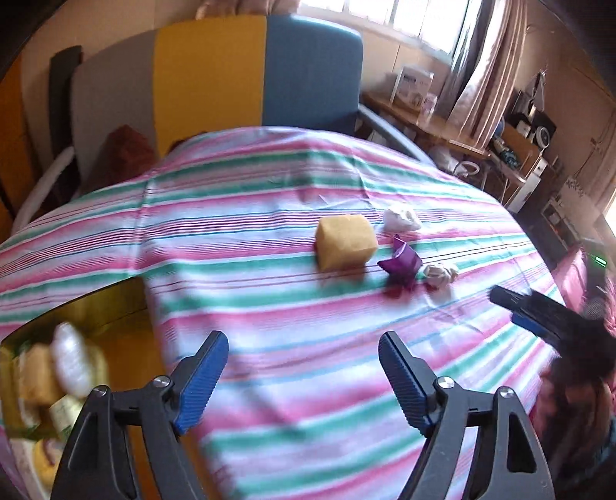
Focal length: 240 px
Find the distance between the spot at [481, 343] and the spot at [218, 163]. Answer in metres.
0.461m
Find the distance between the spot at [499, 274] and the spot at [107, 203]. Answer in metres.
0.699m
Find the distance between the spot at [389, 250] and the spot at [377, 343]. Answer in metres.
0.138m
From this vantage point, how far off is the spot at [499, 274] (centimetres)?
32.9cm
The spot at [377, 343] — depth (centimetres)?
22.8cm
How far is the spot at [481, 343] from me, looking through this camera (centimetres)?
24.0cm
